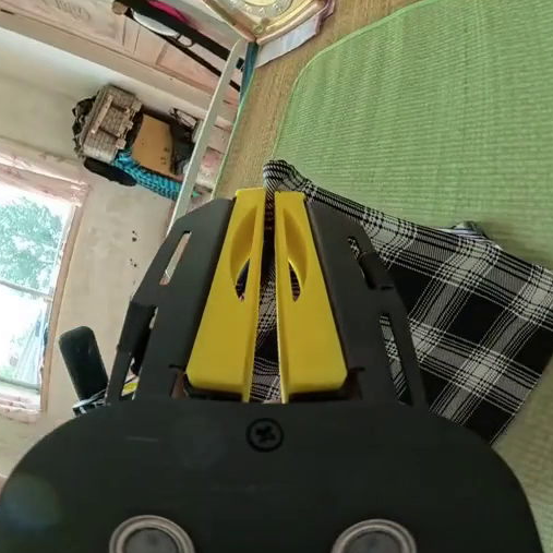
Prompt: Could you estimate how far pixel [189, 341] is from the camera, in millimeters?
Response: Maybe 71 mm.

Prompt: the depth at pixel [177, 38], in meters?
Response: 0.864 m.

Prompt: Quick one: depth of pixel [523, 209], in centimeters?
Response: I'd say 24.2 cm.

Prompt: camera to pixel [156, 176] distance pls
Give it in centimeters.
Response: The depth is 211.8 cm.

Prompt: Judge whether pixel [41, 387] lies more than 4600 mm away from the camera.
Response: no

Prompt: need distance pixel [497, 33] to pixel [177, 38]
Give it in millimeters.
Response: ~1075 mm

